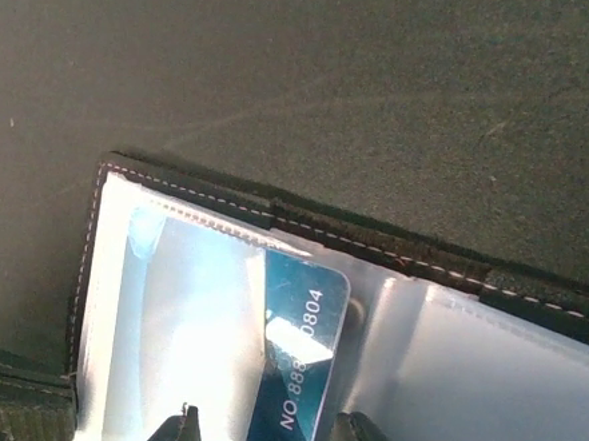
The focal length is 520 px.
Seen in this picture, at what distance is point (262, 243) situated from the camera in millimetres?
99

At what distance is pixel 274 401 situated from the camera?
9.5 cm

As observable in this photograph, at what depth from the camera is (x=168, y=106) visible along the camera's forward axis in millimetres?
127

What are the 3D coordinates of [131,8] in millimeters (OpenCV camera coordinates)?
(-42, -54, 134)

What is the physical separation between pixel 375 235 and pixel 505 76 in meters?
0.033

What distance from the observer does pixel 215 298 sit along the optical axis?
0.340 feet

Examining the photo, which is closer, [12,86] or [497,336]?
[497,336]

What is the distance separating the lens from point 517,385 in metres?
0.082

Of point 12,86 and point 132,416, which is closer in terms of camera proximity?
point 132,416

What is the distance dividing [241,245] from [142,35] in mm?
66

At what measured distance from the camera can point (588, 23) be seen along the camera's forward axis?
82 mm

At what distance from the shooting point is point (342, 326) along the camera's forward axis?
91mm

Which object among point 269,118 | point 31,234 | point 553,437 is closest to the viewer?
point 553,437

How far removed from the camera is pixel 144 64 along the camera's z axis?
5.18 inches

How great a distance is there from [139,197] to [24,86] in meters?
0.077

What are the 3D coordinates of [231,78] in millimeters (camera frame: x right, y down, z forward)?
(-14, -31, 117)

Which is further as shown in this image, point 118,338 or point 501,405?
point 118,338

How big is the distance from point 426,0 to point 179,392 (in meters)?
0.089

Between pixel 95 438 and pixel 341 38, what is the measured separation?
0.109m

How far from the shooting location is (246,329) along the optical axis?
0.100 meters

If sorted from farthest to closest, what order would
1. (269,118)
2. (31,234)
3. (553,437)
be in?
(31,234) → (269,118) → (553,437)

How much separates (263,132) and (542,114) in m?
0.052

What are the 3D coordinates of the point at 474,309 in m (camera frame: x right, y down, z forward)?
(0.029, 0.014, 0.086)
